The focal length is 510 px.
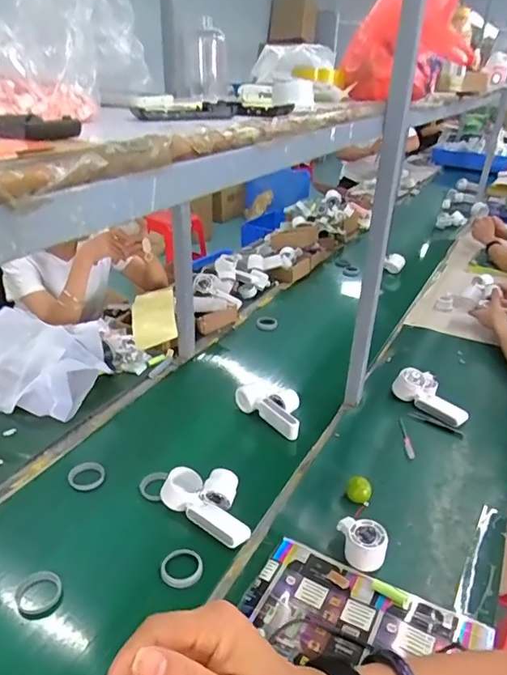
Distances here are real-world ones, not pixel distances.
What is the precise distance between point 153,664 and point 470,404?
0.964 m

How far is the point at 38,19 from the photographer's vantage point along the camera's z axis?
49.2 centimetres

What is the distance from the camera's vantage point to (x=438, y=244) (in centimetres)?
233.2

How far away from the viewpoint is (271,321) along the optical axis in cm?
144.1

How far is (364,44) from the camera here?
883 mm

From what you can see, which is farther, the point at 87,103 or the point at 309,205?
the point at 309,205

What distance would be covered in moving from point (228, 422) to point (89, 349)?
0.336 m

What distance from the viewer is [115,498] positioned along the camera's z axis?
2.748 ft

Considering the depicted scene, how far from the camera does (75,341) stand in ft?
3.548

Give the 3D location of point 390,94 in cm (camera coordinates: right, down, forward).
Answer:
(22.7, -39.9, 86.8)

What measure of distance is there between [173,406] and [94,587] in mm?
413

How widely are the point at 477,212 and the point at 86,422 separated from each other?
5.483ft

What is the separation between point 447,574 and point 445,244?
1.894 metres

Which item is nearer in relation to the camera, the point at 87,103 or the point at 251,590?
the point at 87,103

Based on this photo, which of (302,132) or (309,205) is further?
(309,205)

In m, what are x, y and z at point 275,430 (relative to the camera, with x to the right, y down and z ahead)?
(0.045, 0.189, 1.013)

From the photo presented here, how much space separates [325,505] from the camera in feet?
2.757

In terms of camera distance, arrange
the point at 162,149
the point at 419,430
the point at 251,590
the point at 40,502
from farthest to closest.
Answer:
the point at 419,430, the point at 40,502, the point at 251,590, the point at 162,149

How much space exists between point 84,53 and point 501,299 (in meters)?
1.204

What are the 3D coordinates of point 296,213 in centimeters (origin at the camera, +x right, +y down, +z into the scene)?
(18.2, -52.1, 219.7)

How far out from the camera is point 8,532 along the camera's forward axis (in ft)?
2.540

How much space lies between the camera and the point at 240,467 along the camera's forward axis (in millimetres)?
994

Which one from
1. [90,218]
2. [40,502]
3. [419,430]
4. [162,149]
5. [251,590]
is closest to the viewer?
[90,218]
